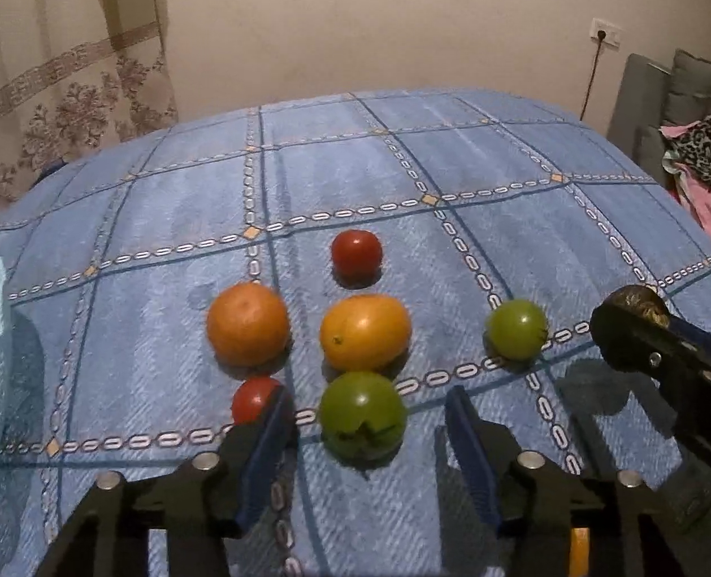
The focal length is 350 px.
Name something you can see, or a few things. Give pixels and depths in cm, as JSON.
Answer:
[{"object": "green tomato", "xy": [363, 416], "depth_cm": 11.3}]

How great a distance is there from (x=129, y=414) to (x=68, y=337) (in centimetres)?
8.3

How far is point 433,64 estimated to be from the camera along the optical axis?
93.2cm

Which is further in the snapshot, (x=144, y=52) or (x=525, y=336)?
(x=144, y=52)

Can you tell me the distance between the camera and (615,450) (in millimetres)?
120

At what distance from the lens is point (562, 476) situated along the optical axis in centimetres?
6.2

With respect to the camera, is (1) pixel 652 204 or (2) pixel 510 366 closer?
(2) pixel 510 366

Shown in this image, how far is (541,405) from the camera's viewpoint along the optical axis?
0.464ft

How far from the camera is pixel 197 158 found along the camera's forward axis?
0.298 meters

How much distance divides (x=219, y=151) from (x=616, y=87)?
1.575 m

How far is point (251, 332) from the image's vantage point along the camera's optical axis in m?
0.142

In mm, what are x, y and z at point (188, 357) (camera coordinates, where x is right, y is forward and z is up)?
(-85, 161, -34)

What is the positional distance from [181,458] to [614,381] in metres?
0.218

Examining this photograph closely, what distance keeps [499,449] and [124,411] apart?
165 millimetres

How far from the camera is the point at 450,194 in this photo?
0.248 m

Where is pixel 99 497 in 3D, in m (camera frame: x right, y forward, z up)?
(-0.059, 0.052, -0.046)

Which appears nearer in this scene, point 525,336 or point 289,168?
point 525,336

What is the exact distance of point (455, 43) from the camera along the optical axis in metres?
0.881
